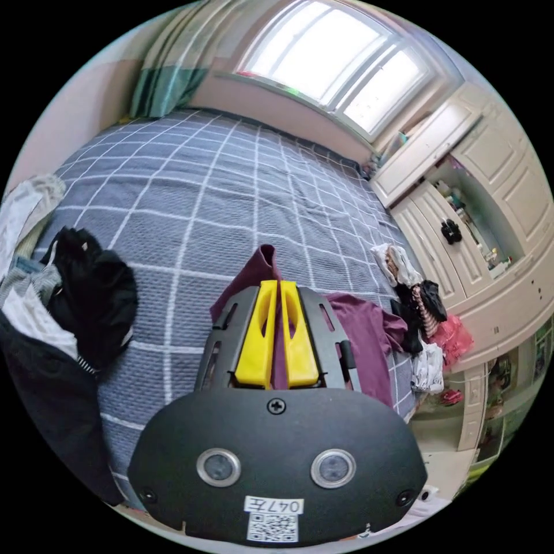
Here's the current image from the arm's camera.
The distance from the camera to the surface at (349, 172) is 53 inches.
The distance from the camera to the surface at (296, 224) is 23 inches.
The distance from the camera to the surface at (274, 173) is 27 inches.
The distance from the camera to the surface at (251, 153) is 28 inches.
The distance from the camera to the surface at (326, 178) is 39 inches.
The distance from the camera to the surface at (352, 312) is 20 inches.
